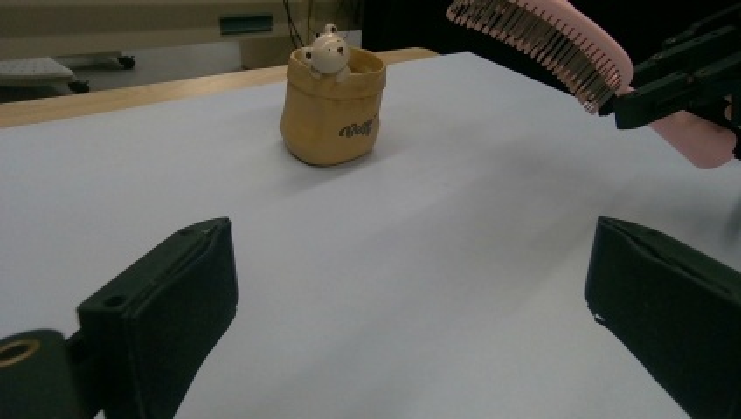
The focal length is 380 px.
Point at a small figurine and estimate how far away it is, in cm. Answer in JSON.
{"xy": [325, 54], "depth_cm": 25.3}
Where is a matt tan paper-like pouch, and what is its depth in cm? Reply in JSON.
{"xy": [332, 109], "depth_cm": 28.4}
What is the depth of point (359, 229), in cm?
26.3
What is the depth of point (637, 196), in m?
0.352
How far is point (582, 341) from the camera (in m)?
0.215
